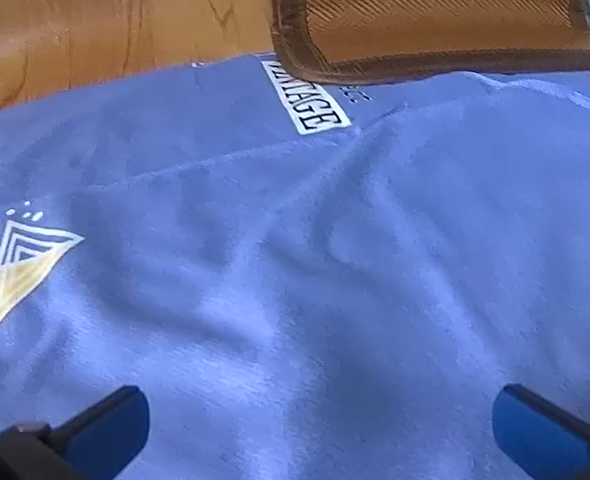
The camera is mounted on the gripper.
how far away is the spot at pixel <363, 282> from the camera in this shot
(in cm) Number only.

24.2

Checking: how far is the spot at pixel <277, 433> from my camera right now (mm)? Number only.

186

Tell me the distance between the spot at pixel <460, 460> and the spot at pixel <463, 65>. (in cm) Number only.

35.5

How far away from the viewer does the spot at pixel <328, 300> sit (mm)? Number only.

234

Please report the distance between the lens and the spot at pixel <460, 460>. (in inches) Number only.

6.7

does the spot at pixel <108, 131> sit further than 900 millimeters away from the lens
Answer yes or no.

No.

